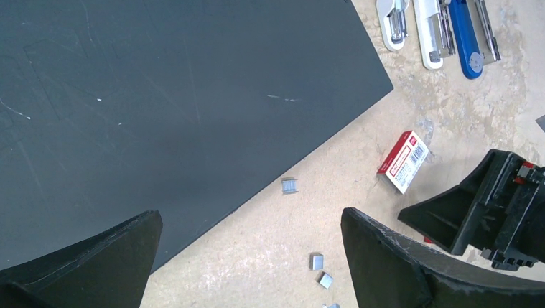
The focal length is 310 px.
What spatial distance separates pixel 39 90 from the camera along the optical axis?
0.624 ft

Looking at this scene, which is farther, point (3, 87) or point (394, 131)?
point (394, 131)

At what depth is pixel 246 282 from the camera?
0.287 m

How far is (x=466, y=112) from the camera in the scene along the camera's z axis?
1.431 feet

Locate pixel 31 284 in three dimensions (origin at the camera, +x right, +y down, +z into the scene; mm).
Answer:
(-52, 28, 64)

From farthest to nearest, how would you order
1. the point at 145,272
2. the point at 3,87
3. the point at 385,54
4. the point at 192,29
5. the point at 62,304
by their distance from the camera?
the point at 385,54 > the point at 192,29 > the point at 3,87 > the point at 145,272 > the point at 62,304

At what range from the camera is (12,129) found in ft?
0.601

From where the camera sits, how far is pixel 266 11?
260 mm

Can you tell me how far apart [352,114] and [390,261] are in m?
0.216

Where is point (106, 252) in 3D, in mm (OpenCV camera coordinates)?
(-52, 31, 95)

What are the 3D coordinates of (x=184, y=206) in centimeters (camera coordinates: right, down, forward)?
(-6.5, 3.8, 22.3)

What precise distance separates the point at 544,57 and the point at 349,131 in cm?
44.1

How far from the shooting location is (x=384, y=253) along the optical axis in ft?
0.313

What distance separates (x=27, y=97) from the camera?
187 mm

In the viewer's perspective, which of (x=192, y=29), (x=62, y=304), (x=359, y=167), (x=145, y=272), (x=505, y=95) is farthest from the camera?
(x=505, y=95)

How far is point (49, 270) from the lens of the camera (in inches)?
2.90

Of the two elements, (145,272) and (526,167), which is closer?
(145,272)

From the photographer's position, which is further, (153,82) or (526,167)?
(526,167)

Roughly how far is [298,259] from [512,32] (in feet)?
1.626

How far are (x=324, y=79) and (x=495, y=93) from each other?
345 millimetres

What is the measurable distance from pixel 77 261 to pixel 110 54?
0.170 meters

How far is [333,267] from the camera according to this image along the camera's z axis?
0.330m

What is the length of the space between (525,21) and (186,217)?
2.005 ft
